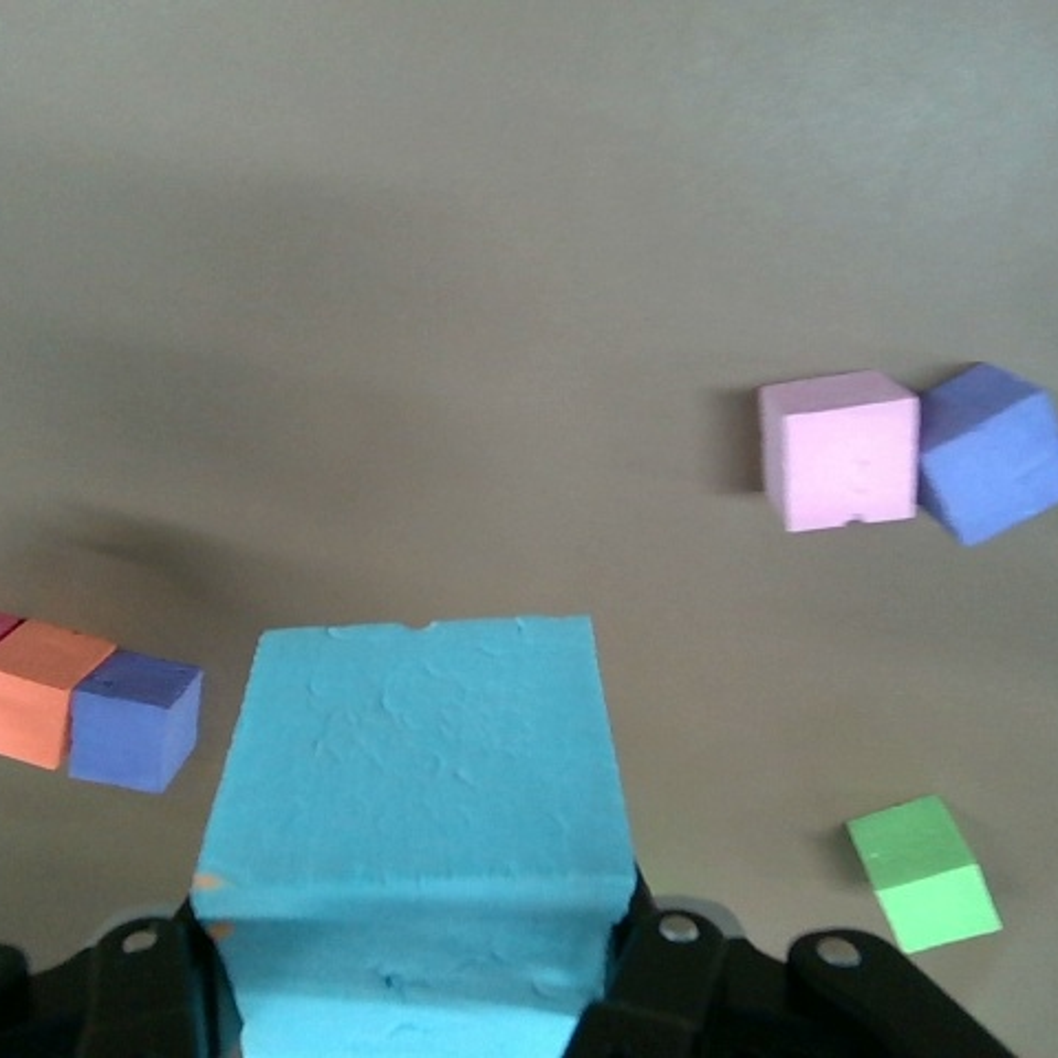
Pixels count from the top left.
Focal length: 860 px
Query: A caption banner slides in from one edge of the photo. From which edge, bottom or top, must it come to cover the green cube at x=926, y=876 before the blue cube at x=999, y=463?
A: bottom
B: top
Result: A: bottom
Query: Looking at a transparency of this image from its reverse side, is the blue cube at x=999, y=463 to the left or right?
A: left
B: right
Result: A: left
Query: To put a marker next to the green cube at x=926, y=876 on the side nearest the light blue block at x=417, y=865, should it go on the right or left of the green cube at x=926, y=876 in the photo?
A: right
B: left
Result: B: left
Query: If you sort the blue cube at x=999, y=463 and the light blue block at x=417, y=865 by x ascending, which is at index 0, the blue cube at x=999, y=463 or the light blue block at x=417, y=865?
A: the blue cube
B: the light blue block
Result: B: the light blue block
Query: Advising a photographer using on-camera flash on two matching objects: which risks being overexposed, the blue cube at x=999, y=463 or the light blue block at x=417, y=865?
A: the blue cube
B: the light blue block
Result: B: the light blue block
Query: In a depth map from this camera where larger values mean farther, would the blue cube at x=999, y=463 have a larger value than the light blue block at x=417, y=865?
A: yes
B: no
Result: A: yes
